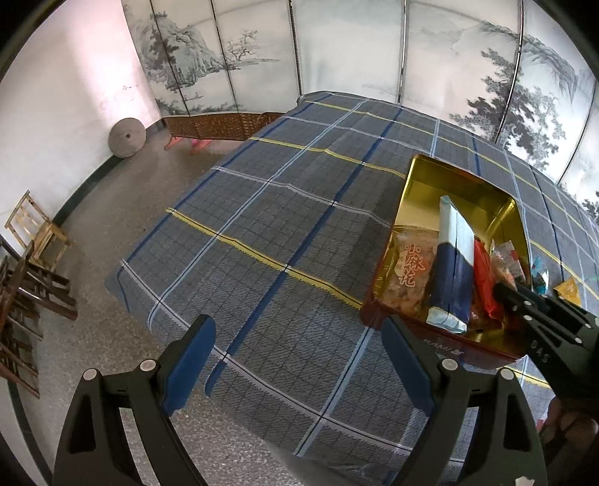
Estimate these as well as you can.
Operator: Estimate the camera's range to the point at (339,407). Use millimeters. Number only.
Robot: 155
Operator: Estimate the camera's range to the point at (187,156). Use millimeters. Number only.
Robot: 1651
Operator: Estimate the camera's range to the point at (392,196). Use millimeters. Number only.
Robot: 288
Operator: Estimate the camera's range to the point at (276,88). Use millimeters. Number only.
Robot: 1019
